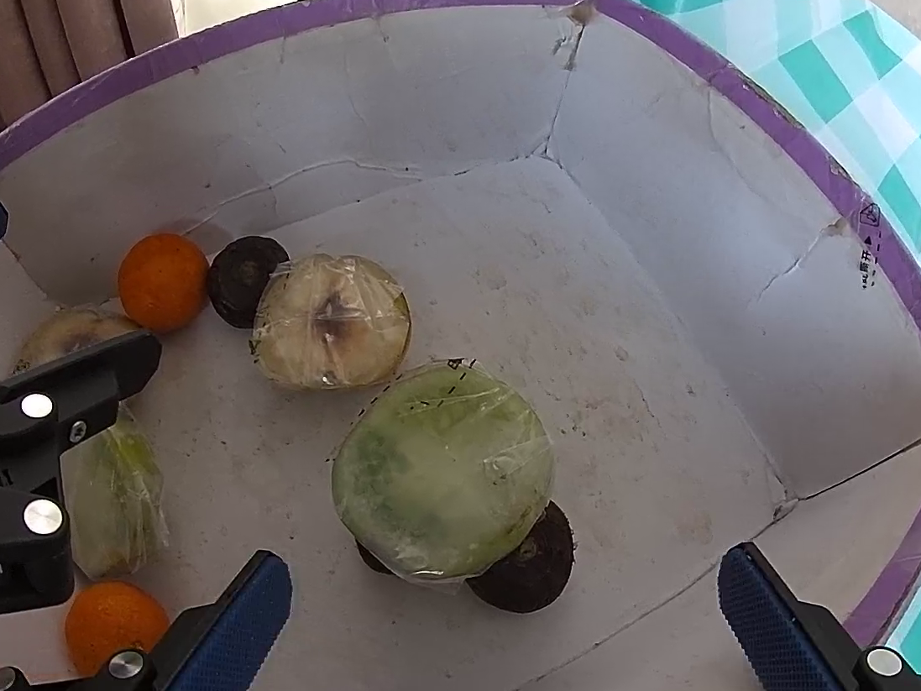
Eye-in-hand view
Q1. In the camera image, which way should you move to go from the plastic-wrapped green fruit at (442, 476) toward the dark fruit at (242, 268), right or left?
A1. left

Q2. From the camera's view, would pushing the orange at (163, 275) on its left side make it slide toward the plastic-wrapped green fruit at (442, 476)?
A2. yes

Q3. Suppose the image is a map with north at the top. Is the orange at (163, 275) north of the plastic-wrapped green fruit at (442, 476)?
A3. yes

